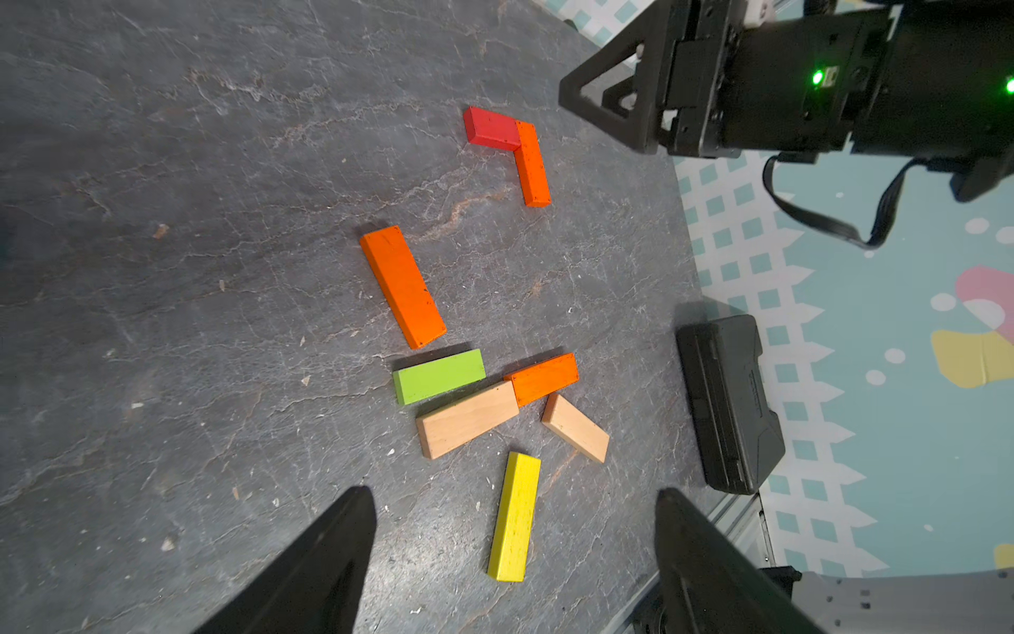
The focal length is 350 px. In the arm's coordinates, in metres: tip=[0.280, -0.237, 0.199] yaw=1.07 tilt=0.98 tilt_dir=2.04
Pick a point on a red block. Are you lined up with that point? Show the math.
Red block: at (491, 128)
Where the gripper would land if lowered straight down: (331, 456)
Offset right in the picture ~ 0.110 m
Offset up in the picture ~ 0.291 m
Picture right, in the arm's axes = (cos(yaw), sin(yaw)) = (cos(1.07), sin(1.07)) = (0.480, 0.877)
Picture up, in the arm's axes = (-sin(yaw), cos(yaw)) = (-0.877, 0.480)
Move = offset right * picture right + offset up * picture up = 0.110 * (0.480, 0.877) + 0.291 * (-0.877, 0.480) = (-0.202, 0.236) m
New position = tip + move = (0.280, -0.237) + (-0.202, 0.236) = (0.078, -0.001) m
Length of the move = sqrt((-0.202)**2 + 0.236**2) = 0.311 m
Lined up (within 0.02 m)? 0.311 >= 0.02, so no
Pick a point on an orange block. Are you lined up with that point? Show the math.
Orange block: at (392, 262)
Where the gripper would land if lowered straight down: (331, 456)
Offset right in the picture ~ 0.023 m
Offset up in the picture ~ 0.129 m
Picture right, in the arm's axes = (cos(yaw), sin(yaw)) = (cos(1.07), sin(1.07)) = (0.480, 0.877)
Picture up, in the arm's axes = (-sin(yaw), cos(yaw)) = (-0.877, 0.480)
Move = offset right * picture right + offset up * picture up = 0.023 * (0.480, 0.877) + 0.129 * (-0.877, 0.480) = (-0.102, 0.082) m
New position = tip + move = (0.280, -0.237) + (-0.102, 0.082) = (0.178, -0.155) m
Length of the move = sqrt((-0.102)**2 + 0.082**2) = 0.131 m
Lined up (within 0.02 m)? 0.131 >= 0.02, so no
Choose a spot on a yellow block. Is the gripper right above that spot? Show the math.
Yellow block: at (508, 558)
Where the gripper would land if lowered straight down: (331, 456)
Offset right in the picture ~ 0.139 m
Offset up in the picture ~ -0.080 m
Picture right, in the arm's axes = (cos(yaw), sin(yaw)) = (cos(1.07), sin(1.07)) = (0.480, 0.877)
Picture up, in the arm's axes = (-sin(yaw), cos(yaw)) = (-0.877, 0.480)
Move = offset right * picture right + offset up * picture up = 0.139 * (0.480, 0.877) + (-0.080) * (-0.877, 0.480) = (0.137, 0.084) m
New position = tip + move = (0.280, -0.237) + (0.137, 0.084) = (0.417, -0.153) m
Length of the move = sqrt(0.137**2 + 0.084**2) = 0.161 m
Lined up (within 0.02 m)? 0.161 >= 0.02, so no
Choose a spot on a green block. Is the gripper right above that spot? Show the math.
Green block: at (428, 379)
Where the gripper would land if lowered straight down: (331, 456)
Offset right in the picture ~ 0.059 m
Offset up in the picture ~ 0.050 m
Picture right, in the arm's axes = (cos(yaw), sin(yaw)) = (cos(1.07), sin(1.07)) = (0.480, 0.877)
Picture up, in the arm's axes = (-sin(yaw), cos(yaw)) = (-0.877, 0.480)
Move = offset right * picture right + offset up * picture up = 0.059 * (0.480, 0.877) + 0.050 * (-0.877, 0.480) = (-0.016, 0.076) m
New position = tip + move = (0.280, -0.237) + (-0.016, 0.076) = (0.264, -0.161) m
Length of the move = sqrt((-0.016)**2 + 0.076**2) = 0.078 m
Lined up (within 0.02 m)? 0.078 >= 0.02, so no
